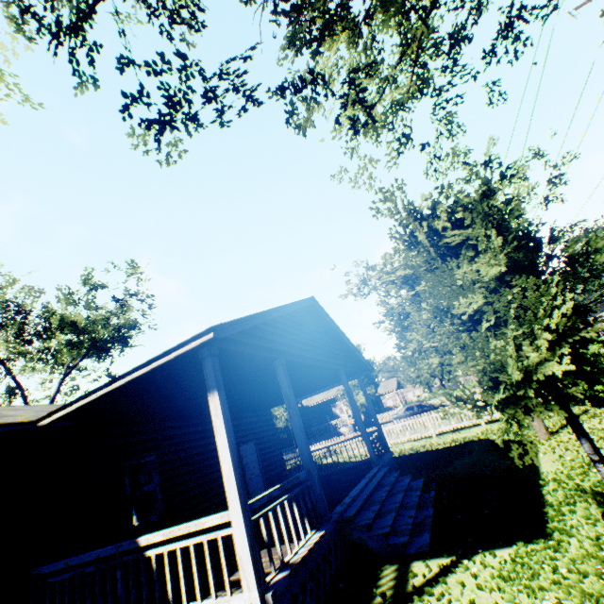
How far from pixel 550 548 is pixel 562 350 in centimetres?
311

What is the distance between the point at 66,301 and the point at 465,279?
27.9 meters

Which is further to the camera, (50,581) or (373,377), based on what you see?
(373,377)

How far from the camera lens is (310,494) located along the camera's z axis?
984 centimetres

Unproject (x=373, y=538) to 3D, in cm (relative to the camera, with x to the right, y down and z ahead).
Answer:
(142, 472, 603)

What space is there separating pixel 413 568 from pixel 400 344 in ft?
54.0

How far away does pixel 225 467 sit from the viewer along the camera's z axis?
441cm

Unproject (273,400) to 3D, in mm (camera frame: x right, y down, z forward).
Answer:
(-1251, 4286, 13125)

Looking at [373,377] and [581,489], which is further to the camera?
[373,377]

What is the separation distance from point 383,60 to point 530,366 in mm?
4488

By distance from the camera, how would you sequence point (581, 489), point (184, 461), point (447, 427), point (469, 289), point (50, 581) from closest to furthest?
point (469, 289) → point (50, 581) → point (581, 489) → point (184, 461) → point (447, 427)

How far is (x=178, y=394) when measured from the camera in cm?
732

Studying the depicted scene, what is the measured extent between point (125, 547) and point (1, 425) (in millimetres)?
2996

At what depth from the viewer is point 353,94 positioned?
207 inches

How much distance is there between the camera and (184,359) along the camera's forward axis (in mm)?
5293

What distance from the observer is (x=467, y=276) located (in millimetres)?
4898

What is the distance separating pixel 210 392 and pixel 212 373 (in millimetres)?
296

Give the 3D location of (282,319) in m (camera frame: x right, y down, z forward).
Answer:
(-0.55, 0.50, 8.56)

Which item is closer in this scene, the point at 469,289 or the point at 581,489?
the point at 469,289

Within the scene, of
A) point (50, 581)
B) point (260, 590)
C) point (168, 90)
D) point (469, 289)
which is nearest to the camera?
point (168, 90)

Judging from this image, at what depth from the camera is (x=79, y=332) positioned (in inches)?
885

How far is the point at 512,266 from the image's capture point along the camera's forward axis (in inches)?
194

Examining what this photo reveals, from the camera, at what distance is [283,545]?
579 centimetres
